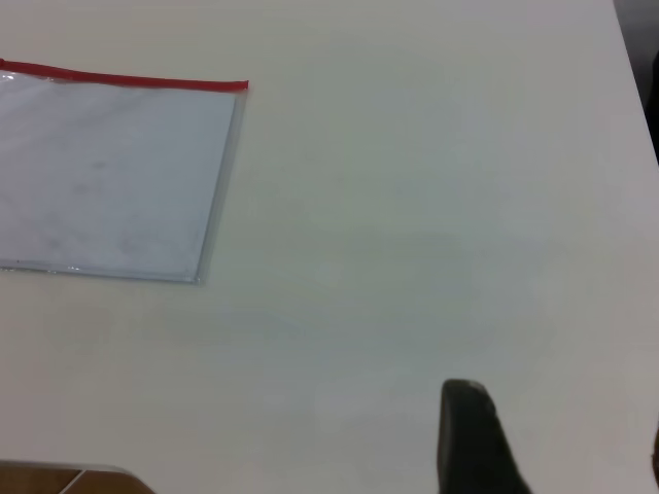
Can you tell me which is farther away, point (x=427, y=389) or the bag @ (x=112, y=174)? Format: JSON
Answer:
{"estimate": "bag @ (x=112, y=174)"}
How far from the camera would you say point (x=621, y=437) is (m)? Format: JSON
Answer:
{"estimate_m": 0.459}
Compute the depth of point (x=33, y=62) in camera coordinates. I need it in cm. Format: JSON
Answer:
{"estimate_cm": 66.4}
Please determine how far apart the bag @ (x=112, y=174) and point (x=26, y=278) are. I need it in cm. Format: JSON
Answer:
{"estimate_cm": 12.0}
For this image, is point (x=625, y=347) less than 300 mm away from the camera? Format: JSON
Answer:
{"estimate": false}
